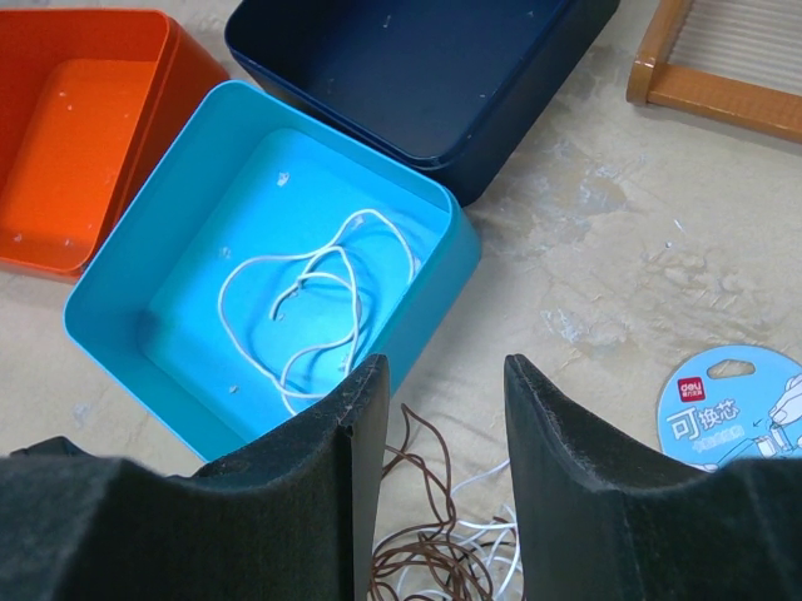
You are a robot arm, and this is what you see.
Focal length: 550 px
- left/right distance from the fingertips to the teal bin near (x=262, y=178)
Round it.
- 13cm to the left
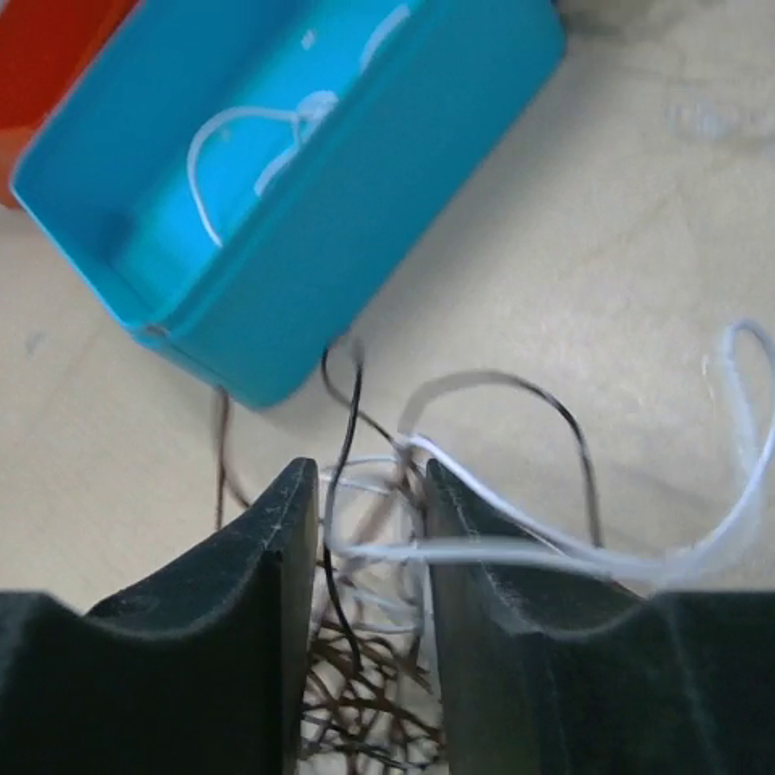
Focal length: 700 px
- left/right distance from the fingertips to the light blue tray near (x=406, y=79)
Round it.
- 1cm to the right
